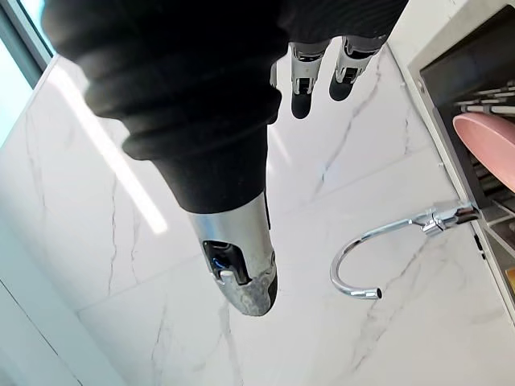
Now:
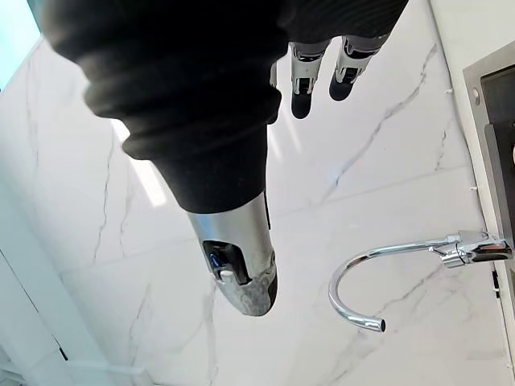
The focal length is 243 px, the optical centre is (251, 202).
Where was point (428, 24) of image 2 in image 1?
hidden
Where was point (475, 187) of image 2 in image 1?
[441, 163]
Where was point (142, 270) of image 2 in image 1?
[156, 293]
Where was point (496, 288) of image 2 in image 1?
[481, 250]
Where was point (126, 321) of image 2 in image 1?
[147, 347]
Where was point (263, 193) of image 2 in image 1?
on the gripper
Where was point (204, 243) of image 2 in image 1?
on the gripper
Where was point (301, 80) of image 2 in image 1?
on the gripper
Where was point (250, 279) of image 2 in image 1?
on the gripper
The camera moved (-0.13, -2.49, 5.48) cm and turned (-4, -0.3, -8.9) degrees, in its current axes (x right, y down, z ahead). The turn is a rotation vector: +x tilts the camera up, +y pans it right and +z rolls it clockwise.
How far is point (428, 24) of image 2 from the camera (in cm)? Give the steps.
Match in image 1: hidden, so can't triangulate
Depth by eye ~ 41.8 cm
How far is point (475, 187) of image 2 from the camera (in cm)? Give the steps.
Match in image 1: (441, 163)
Lens distortion: small
Without the rotation = (441, 163) rotated by (4, 0.3, 8.9) degrees = (450, 176)
Disparity in x = 450 - 475 = -25 px
Pixels from centre = 450 - 251 = 199 px
Depth = (focal length * move right - pixels from centre * move ahead) / disparity = (243 * (-0.13) - 199 * 5.48) / (-25) = (-31.59 - 1090.52) / (-25) = -1122.11 / (-25) = 44.9 cm
